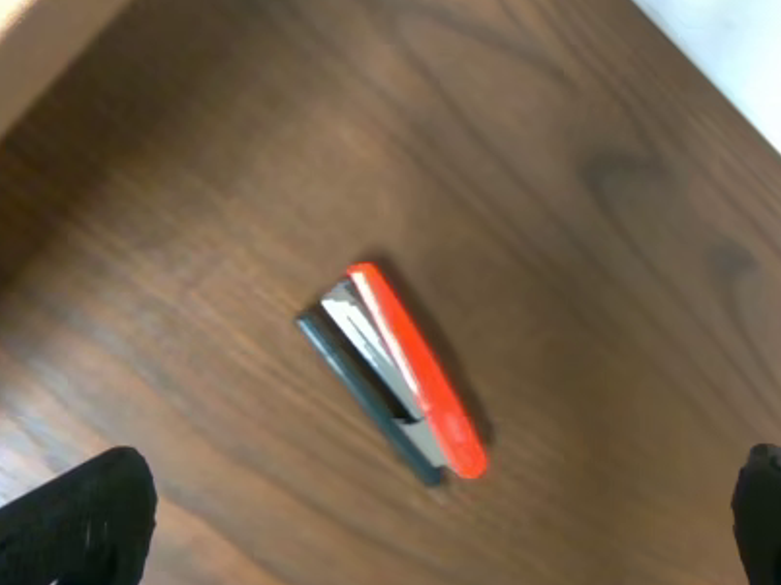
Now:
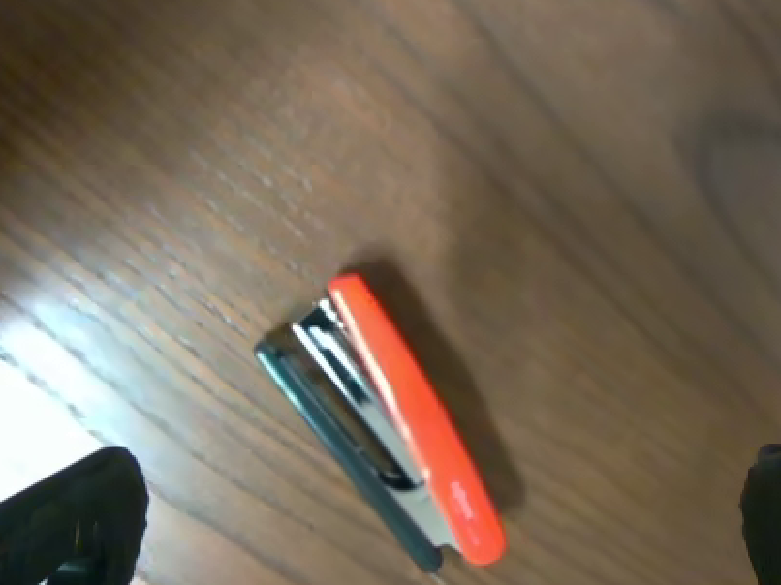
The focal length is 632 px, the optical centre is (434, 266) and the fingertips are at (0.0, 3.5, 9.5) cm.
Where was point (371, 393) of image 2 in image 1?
[384, 351]
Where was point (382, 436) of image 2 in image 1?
[391, 385]
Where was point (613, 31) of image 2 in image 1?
[531, 97]
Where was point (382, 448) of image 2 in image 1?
[391, 394]
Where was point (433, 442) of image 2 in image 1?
[430, 387]
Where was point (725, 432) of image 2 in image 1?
[631, 381]
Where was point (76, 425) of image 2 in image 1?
[150, 391]
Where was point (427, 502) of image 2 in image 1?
[427, 433]
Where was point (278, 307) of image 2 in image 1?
[305, 293]
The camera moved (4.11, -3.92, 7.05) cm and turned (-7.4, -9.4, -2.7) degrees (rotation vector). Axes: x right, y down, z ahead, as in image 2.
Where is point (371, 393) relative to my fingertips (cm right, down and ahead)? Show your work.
Match in image 1: (384, 351)
Lens distortion: small
Without the rotation = (384, 351) rotated by (7.4, 9.4, 2.7) degrees = (486, 269)
Parallax in y = 269 − 393 = -124 px
Pixels from centre = 269 − 266 = 3 px
Depth = (focal length × move down − pixels from centre × move ahead) ÷ parallax = (632 × (-3.92) − 3 × 7.05) ÷ (-124) = (-2477.44 − 21.15) ÷ (-124) = -2498.59 ÷ (-124) = 20.1 cm
Right of the camera = (x − centre x) × depth ÷ focal length = (371 − 434) × 20.1 ÷ 632 = -2.0 cm
Down from the camera = (y − centre y) × depth ÷ focal length = (393 − 266) × 20.1 ÷ 632 = 4.0 cm
From the fingertips = (right, down, depth) − fingertips = (-2.0, 4.0, 20.1) − (0.0, 3.5, 9.5) = (-2.0, 0.5, 10.6) cm
Between the fingers? no
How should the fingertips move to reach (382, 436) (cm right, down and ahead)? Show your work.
Match in image 1: (391, 385)
Lens distortion: small
Without the rotation = (391, 385) rotated by (7.4, 9.4, 2.7) degrees = (491, 302)
Parallax in y = 302 − 436 = -134 px
Pixels from centre = 302 − 266 = 36 px
Depth = (focal length × move down − pixels from centre × move ahead) ÷ parallax = (632 × (-3.92) − 36 × 7.05) ÷ (-134) = (-2477.44 − 253.8) ÷ (-134) = -2731.24 ÷ (-134) = 20.4 cm
Right of the camera = (x − centre x) × depth ÷ focal length = (382 − 434) × 20.4 ÷ 632 = -1.7 cm
Down from the camera = (y − centre y) × depth ÷ focal length = (436 − 266) × 20.4 ÷ 632 = 5.5 cm
From the fingertips = (right, down, depth) − fingertips = (-1.7, 5.5, 20.4) − (0.0, 3.5, 9.5) = (-1.7, 2.0, 10.9) cm
Between the fingers? no
